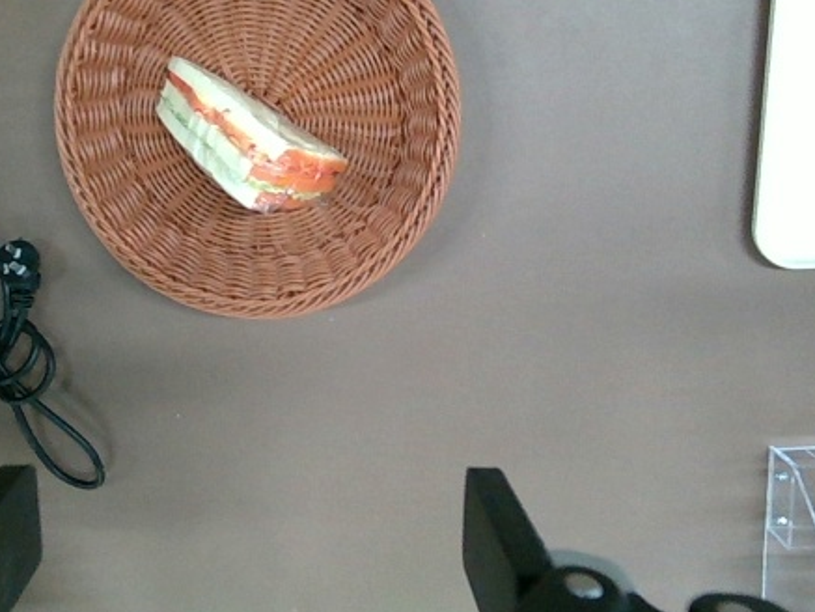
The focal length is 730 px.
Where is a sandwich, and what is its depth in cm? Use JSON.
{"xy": [247, 137], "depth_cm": 46.4}
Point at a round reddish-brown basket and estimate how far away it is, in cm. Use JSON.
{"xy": [110, 163], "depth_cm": 55.9}
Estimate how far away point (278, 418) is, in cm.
62.1
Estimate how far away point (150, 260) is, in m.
0.551
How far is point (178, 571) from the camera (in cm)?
65.7
